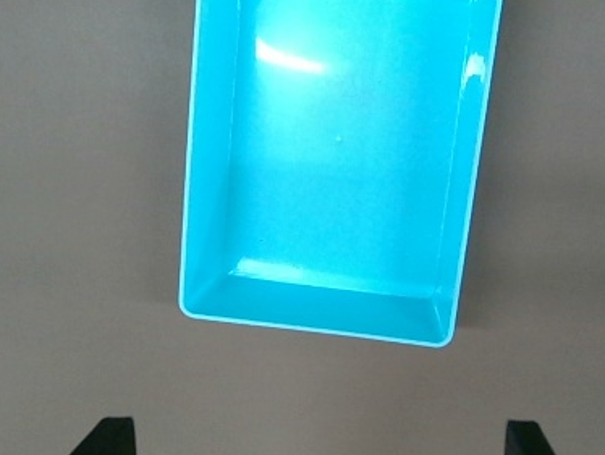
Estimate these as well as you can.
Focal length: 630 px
**Please tell me the depth of the surface at [128, 271] as seen from the camera.
A. 7.4 cm
B. 15.4 cm
C. 32.2 cm
D. 67.2 cm**
D

**At what distance from the camera does the surface at [282, 29] appear?
A. 121.9 cm
B. 59.9 cm
C. 247.9 cm**
B

**Range to the surface at [413, 225]?
A. 62.1 cm
B. 36.1 cm**
A

**What's the z-distance of the surface at [550, 437] from the camera?
A. 65.0 cm
B. 35.2 cm
C. 19.0 cm**
A

**How far is the surface at [550, 437] away from the surface at [115, 221]?
A. 80.2 cm
B. 32.6 cm
C. 51.1 cm**
C

**Does the surface at [408, 352] sit beyond the 90 cm mark from the camera?
A. Yes
B. No**
B

